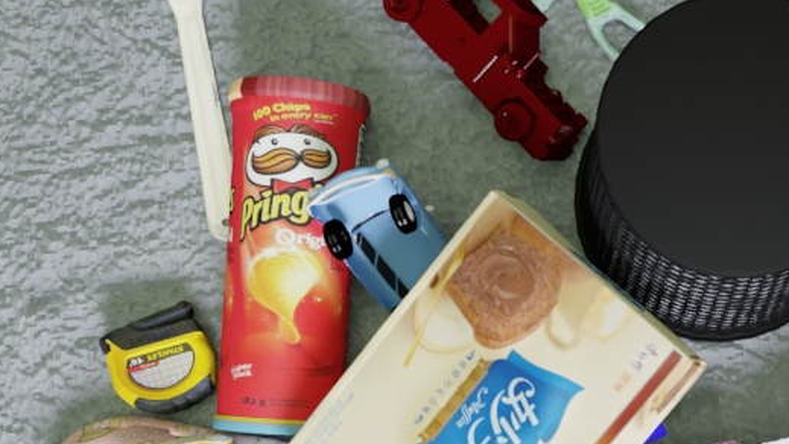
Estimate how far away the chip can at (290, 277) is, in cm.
87.0
